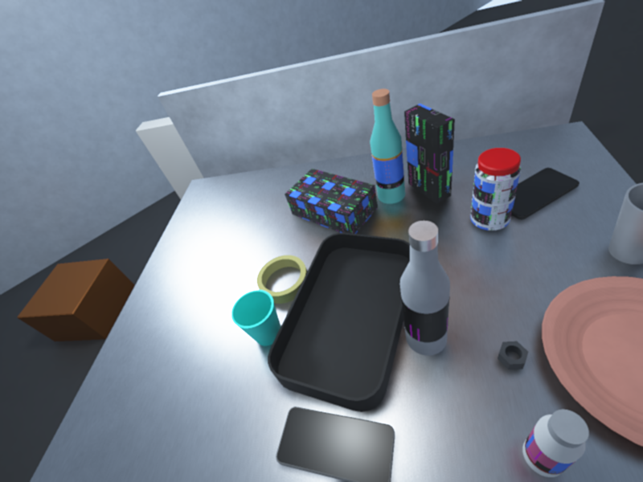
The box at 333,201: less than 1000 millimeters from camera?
yes
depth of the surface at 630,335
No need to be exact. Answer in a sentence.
The surface at 630,335 appears at a camera distance of 467 millimeters.
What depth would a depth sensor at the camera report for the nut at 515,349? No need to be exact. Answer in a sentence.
From the lens, the nut at 515,349 is about 483 millimeters away.
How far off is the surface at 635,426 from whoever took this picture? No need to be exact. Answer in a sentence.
The surface at 635,426 is at a depth of 392 millimeters.
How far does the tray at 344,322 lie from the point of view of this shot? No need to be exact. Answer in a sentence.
The camera sees the tray at 344,322 at a depth of 579 millimeters.
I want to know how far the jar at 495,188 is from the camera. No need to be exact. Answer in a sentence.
The range from the camera to the jar at 495,188 is 571 millimeters.
